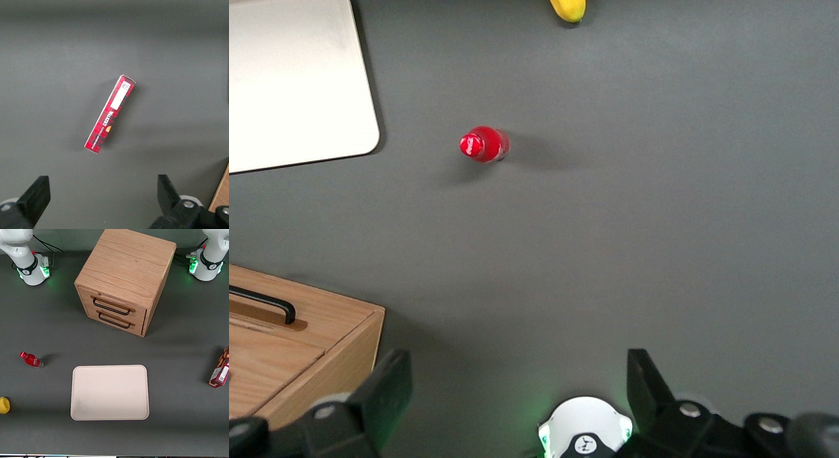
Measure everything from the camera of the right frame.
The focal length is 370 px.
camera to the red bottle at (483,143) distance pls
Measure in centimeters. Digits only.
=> 46.9
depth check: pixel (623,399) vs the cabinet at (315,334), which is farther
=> pixel (623,399)
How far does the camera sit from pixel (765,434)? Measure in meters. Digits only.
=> 0.086
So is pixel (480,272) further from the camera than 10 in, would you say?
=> Yes
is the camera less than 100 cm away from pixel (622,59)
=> Yes
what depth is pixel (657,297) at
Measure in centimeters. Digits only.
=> 69.0
